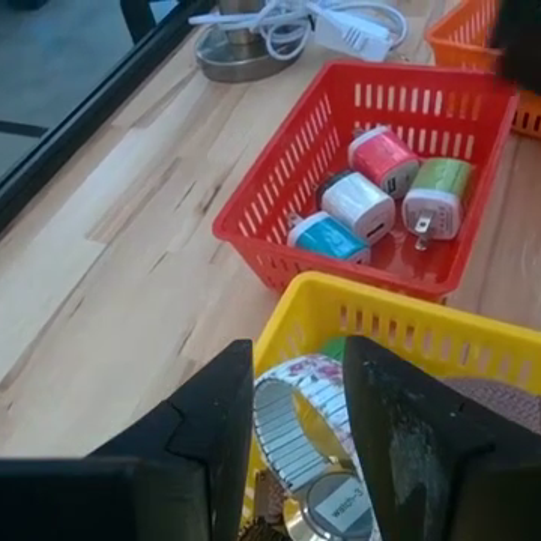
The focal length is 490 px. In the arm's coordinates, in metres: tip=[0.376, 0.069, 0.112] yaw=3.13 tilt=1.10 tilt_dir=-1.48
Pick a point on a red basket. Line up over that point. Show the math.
Red basket: at (271, 212)
Spot straight below the gripper: (337, 485)
Error right in the picture ~ -0.020 m
Error up in the picture ~ 0.147 m
Picture right, in the arm's axes = (cos(yaw), sin(yaw)) = (cos(3.13), sin(3.13)) = (-1.000, 0.012)
Picture up, in the arm's axes = (-sin(yaw), cos(yaw)) = (-0.012, -1.000)
Move = error right * picture right + error up * picture up = -0.020 * (-1.000, 0.012) + 0.147 * (-0.012, -1.000) = (0.018, -0.147) m
Target = tip + move = (0.376, 0.069) + (0.018, -0.147) = (0.394, -0.078) m
Length of the move = sqrt(0.018**2 + (-0.147)**2) = 0.148 m
Lined up before the move (within 0.02 m)? 0.148 >= 0.02, so no
